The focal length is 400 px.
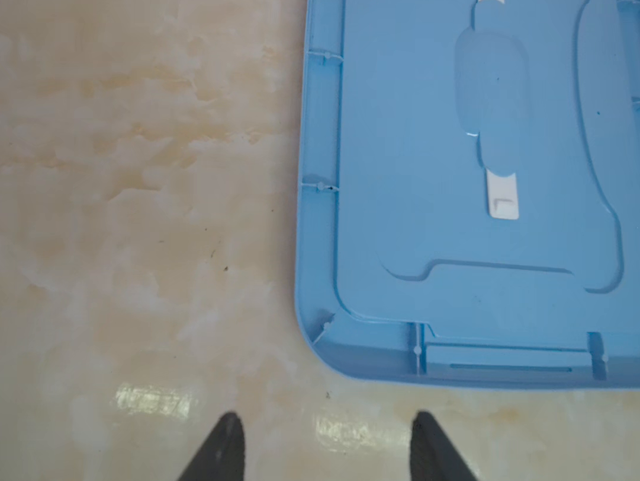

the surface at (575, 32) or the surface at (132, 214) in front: The surface at (132, 214)
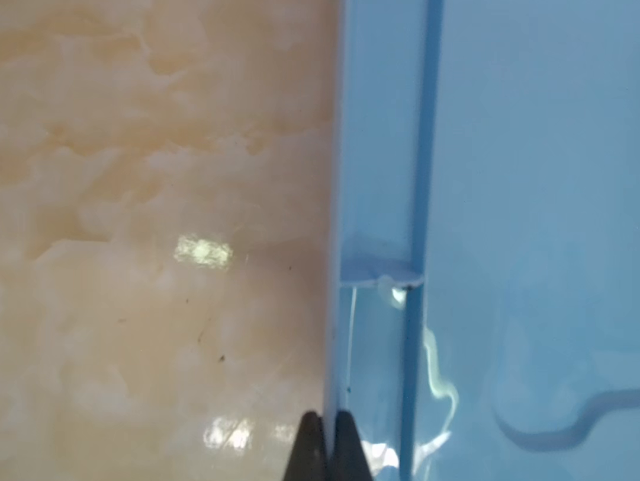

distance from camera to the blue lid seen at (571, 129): 12 cm
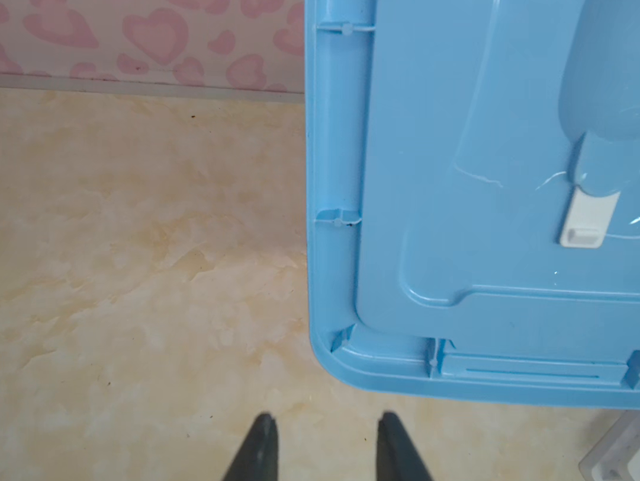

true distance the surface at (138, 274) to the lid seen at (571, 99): 38 cm
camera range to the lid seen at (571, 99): 15 cm
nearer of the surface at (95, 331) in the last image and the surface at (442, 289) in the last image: The surface at (442, 289) in the last image
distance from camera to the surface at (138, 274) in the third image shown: 40 cm
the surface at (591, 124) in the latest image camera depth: 15 cm
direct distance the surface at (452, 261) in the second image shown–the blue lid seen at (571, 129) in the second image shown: 5 cm
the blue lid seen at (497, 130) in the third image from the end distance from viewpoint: 24 cm
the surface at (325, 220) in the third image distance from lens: 17 cm
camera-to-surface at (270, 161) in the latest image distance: 50 cm
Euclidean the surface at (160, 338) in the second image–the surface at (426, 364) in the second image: 9 cm
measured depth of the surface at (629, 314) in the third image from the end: 24 cm
